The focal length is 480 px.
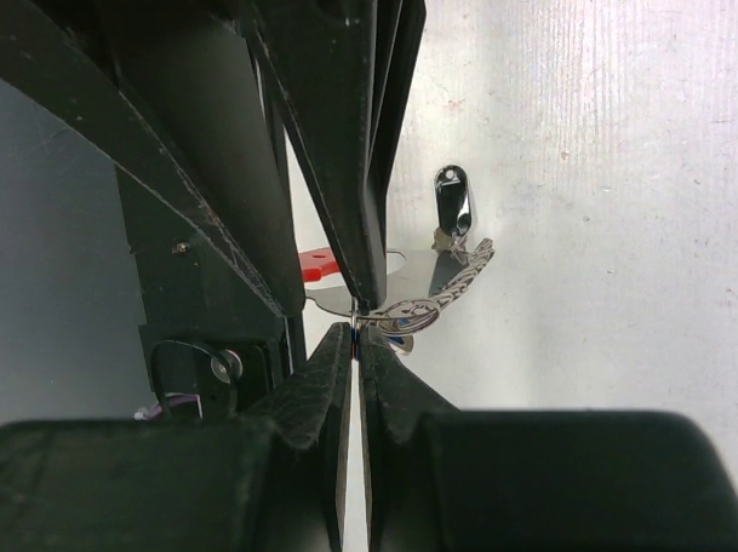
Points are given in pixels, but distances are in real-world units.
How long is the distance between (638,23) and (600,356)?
20.8 centimetres

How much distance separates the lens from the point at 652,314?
310 millimetres

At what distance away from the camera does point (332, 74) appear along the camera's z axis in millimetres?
73

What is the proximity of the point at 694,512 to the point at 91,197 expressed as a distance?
475 mm

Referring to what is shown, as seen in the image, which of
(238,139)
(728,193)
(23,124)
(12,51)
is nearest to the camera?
(12,51)

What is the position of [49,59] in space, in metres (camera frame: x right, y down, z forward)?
(-0.048, -0.032, 0.069)

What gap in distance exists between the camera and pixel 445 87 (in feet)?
1.03

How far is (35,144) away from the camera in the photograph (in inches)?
16.45

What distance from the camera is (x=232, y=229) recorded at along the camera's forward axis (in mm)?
101

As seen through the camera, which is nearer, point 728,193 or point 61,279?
point 728,193

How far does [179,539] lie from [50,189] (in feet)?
1.62

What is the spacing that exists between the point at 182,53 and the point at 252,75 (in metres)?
0.03

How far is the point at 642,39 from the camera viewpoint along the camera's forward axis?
279 mm

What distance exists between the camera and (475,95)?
311 millimetres

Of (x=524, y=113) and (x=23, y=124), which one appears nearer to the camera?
(x=524, y=113)

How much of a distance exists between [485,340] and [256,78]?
26.9 centimetres

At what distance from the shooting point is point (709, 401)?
0.31 m

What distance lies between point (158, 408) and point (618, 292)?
402mm

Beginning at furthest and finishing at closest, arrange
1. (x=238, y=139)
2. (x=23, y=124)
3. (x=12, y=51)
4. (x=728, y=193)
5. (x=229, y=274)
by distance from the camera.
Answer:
1. (x=23, y=124)
2. (x=229, y=274)
3. (x=728, y=193)
4. (x=238, y=139)
5. (x=12, y=51)

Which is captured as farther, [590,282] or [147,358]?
[147,358]

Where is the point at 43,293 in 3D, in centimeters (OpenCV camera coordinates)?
(-31.6, 1.7, 45.5)

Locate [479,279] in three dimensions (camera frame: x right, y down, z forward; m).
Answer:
(0.077, 0.002, 0.336)

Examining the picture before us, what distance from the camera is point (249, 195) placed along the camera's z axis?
0.11 meters
